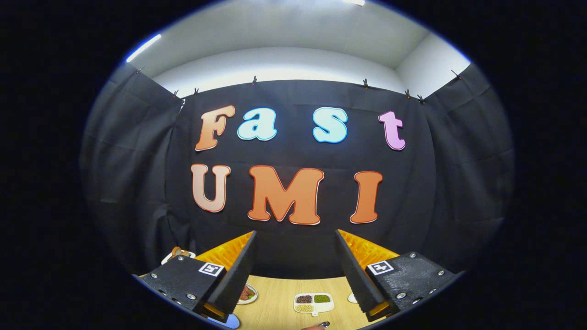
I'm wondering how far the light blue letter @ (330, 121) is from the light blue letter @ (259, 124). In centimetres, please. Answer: about 37.6 cm
